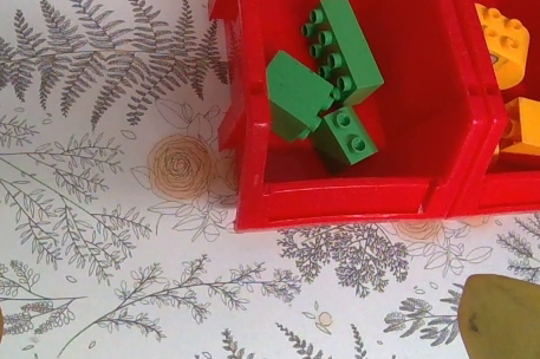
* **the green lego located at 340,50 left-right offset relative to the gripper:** right 7 centimetres
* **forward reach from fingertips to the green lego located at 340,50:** 20 centimetres
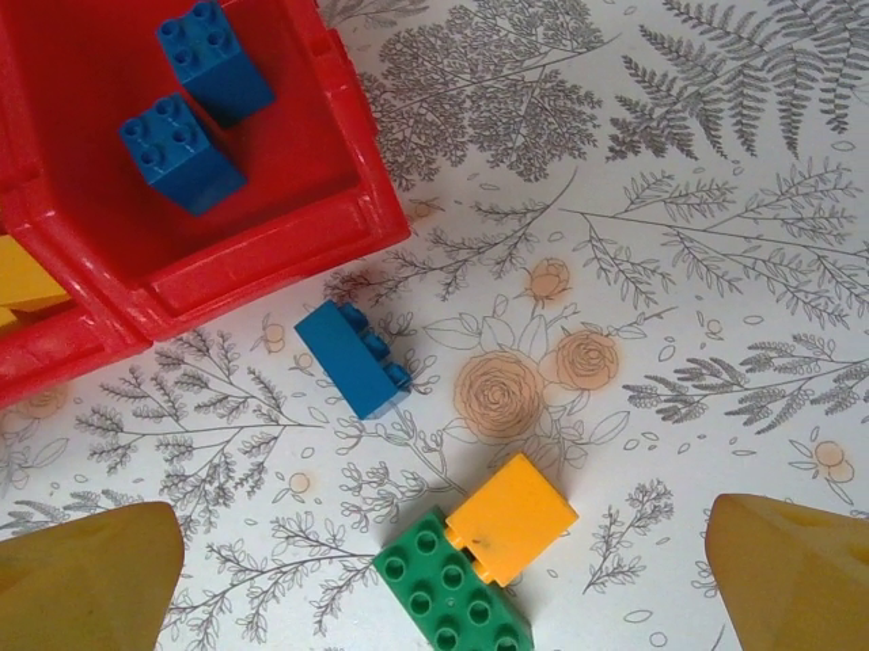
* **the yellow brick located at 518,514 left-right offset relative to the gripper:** right 3 centimetres
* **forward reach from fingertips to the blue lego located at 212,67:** 19 centimetres
